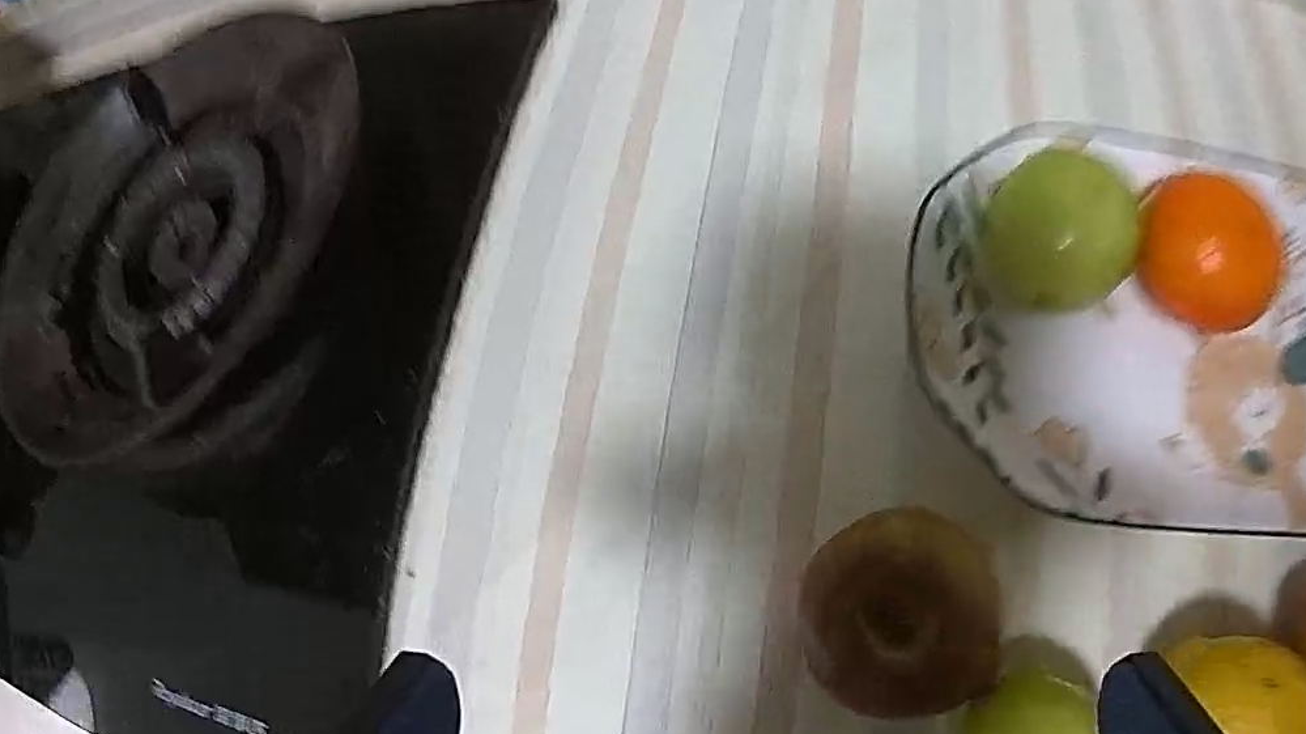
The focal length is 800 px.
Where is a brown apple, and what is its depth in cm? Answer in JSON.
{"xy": [900, 615], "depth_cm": 21.0}
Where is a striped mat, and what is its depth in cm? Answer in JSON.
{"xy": [715, 190], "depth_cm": 31.3}
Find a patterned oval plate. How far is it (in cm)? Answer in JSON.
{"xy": [1225, 428], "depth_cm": 26.8}
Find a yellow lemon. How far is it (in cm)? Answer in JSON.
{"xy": [1253, 700], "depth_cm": 19.5}
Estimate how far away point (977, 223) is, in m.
0.287
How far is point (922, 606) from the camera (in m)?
0.210
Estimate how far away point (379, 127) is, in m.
0.330
